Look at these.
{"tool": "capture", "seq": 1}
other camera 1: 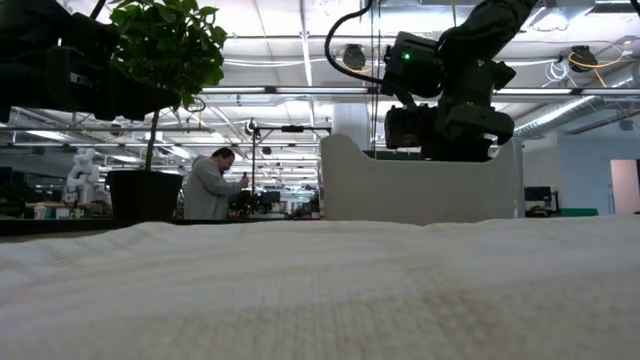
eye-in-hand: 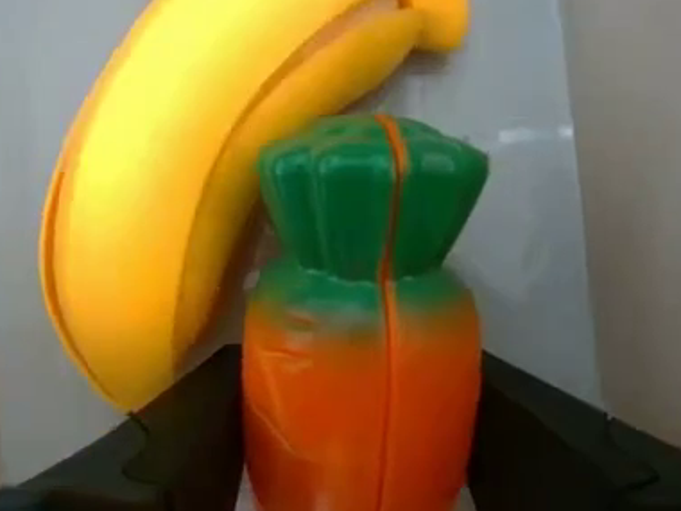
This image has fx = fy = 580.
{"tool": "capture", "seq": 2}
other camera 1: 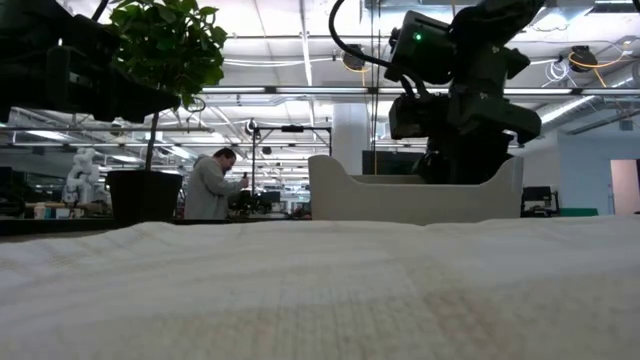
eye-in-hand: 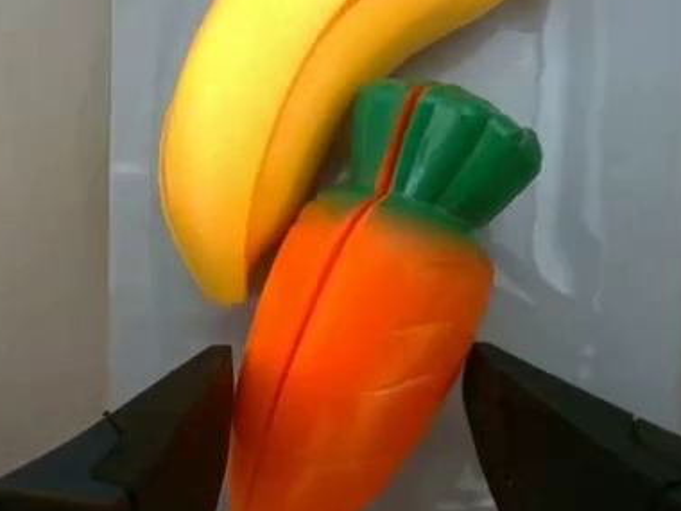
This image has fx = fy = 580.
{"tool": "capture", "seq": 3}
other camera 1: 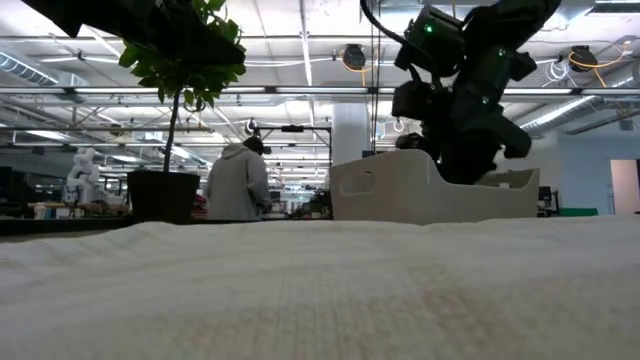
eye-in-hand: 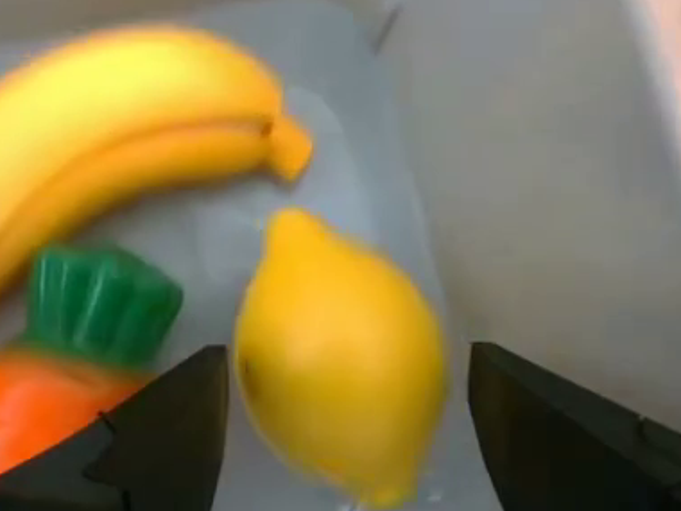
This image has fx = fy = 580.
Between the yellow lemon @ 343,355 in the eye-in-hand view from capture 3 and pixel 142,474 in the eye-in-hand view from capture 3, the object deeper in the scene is the yellow lemon @ 343,355 in the eye-in-hand view from capture 3.
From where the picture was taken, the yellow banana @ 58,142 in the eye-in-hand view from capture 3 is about 0.108 m away.
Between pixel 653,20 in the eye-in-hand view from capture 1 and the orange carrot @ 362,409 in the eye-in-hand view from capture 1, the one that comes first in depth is the orange carrot @ 362,409 in the eye-in-hand view from capture 1.
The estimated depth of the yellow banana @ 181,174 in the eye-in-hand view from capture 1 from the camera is 0.084 m.
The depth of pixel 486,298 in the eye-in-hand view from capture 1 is 0.119 m.
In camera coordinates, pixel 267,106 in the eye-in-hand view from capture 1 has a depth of 0.090 m.
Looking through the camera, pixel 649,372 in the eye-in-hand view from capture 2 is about 0.122 m away.
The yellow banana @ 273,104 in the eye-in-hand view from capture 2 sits 0.095 m from the camera.
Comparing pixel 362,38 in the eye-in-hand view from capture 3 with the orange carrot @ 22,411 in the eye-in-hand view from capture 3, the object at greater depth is pixel 362,38 in the eye-in-hand view from capture 3.
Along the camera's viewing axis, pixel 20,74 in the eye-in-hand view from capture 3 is 0.111 m out.
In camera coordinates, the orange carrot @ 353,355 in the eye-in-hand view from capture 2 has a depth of 0.087 m.
